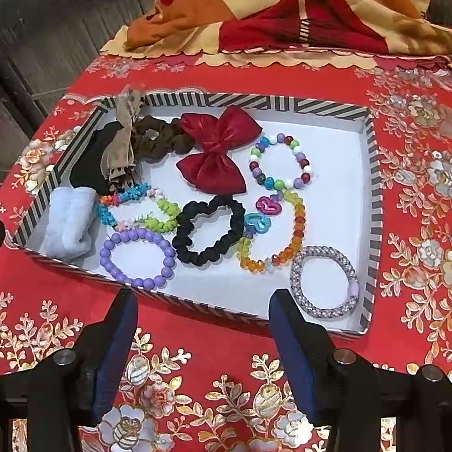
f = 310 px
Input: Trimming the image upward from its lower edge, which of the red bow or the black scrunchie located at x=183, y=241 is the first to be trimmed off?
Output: the black scrunchie
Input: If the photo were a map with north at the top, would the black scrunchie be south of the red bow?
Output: yes
